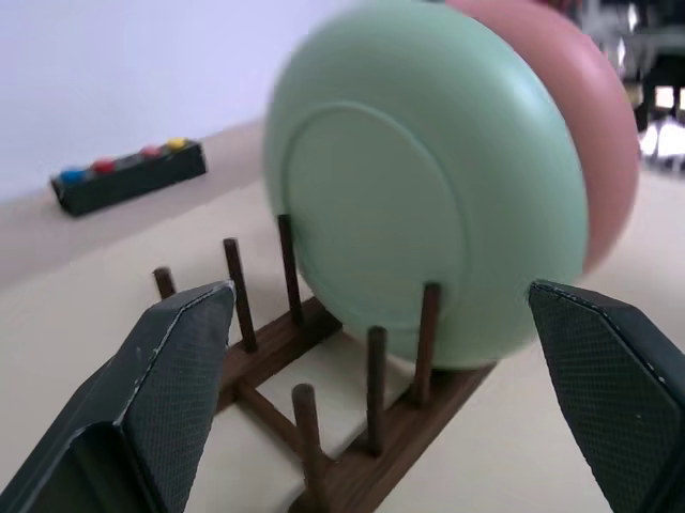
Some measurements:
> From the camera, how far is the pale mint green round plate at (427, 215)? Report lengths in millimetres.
Around 181 mm
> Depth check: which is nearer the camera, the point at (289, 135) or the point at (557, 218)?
The point at (557, 218)
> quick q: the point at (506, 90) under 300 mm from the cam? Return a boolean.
True
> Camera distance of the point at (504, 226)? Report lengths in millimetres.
Around 160 mm
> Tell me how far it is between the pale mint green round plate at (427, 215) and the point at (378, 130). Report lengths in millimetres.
Around 42 mm
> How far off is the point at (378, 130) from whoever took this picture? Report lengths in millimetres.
Around 181 mm
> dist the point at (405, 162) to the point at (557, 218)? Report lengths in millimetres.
Around 63 mm
